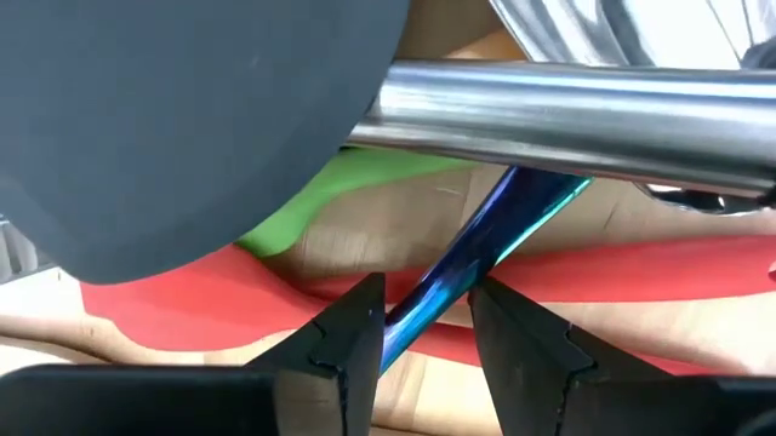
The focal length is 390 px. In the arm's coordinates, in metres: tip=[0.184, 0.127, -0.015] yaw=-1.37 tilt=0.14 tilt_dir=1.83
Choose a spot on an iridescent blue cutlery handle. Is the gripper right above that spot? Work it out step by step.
Iridescent blue cutlery handle: at (485, 242)
Going straight down, the gripper lands at: (427, 290)
Gap right in the picture ~ 0.013 m
Gap up in the picture ~ 0.020 m
Picture right, in the arm's axes = (cos(yaw), sin(yaw)) = (cos(-1.37), sin(-1.37)) = (0.199, -0.980)
Picture up, in the arm's axes = (-sin(yaw), cos(yaw)) = (0.980, 0.199)
Move = gap right * picture right + gap up * picture up = 0.013 * (0.199, -0.980) + 0.020 * (0.980, 0.199) = (0.022, -0.009) m
New position = tip + move = (0.184, 0.127) + (0.022, -0.009) = (0.206, 0.118) m
Length of the move = sqrt(0.022**2 + (-0.009)**2) = 0.024 m
Lined up (within 0.02 m)? 0.024 >= 0.02, so no
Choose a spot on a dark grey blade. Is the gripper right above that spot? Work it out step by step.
Dark grey blade: at (182, 121)
Going straight down, the gripper lands at: (427, 290)
Gap right in the picture ~ -0.036 m
Gap up in the picture ~ 0.050 m
Picture right, in the arm's axes = (cos(yaw), sin(yaw)) = (cos(-1.37), sin(-1.37)) = (0.199, -0.980)
Picture up, in the arm's axes = (-sin(yaw), cos(yaw)) = (0.980, 0.199)
Move = gap right * picture right + gap up * picture up = -0.036 * (0.199, -0.980) + 0.050 * (0.980, 0.199) = (0.042, 0.045) m
New position = tip + move = (0.184, 0.127) + (0.042, 0.045) = (0.226, 0.172) m
Length of the move = sqrt(0.042**2 + 0.045**2) = 0.062 m
Lined up (within 0.02 m)? 0.062 >= 0.02, so no
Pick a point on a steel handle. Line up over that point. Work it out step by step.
Steel handle: at (582, 103)
Going straight down, the gripper lands at: (427, 290)
Gap right in the picture ~ 0.023 m
Gap up in the picture ~ 0.052 m
Picture right, in the arm's axes = (cos(yaw), sin(yaw)) = (cos(-1.37), sin(-1.37)) = (0.199, -0.980)
Picture up, in the arm's axes = (-sin(yaw), cos(yaw)) = (0.980, 0.199)
Move = gap right * picture right + gap up * picture up = 0.023 * (0.199, -0.980) + 0.052 * (0.980, 0.199) = (0.056, -0.012) m
New position = tip + move = (0.184, 0.127) + (0.056, -0.012) = (0.240, 0.115) m
Length of the move = sqrt(0.056**2 + (-0.012)**2) = 0.057 m
Already lined up (within 0.02 m)? 0.057 >= 0.02, so no
